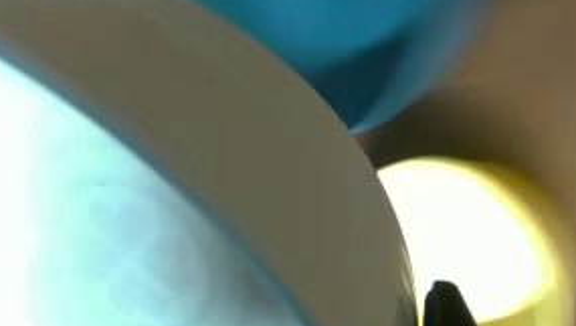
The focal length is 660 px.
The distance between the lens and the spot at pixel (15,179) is 0.13 metres.
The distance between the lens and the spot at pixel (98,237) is 0.13 metres.
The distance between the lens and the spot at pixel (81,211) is 0.13 metres.
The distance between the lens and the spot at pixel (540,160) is 0.29 metres.
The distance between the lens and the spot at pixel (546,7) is 0.27 metres.
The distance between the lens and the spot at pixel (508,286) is 0.32 metres.
